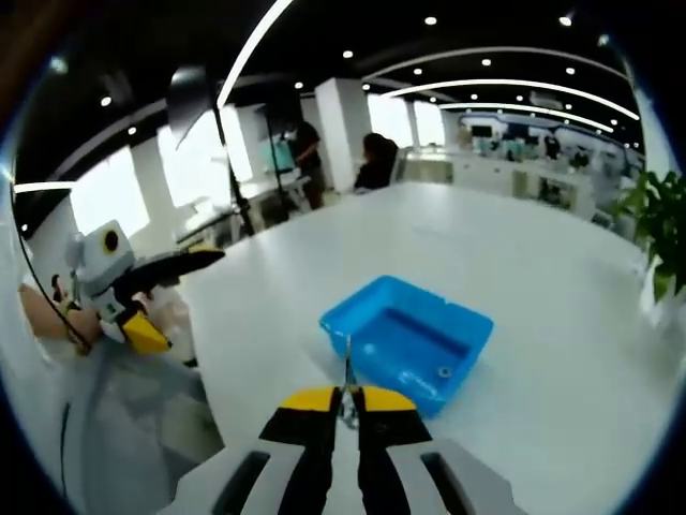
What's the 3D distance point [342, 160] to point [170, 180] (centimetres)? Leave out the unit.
299.5
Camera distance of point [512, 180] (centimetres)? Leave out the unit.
175.7
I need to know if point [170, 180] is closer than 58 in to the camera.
No
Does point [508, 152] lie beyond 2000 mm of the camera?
Yes
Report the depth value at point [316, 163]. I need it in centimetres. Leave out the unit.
234.6
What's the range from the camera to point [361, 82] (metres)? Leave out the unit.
2.893
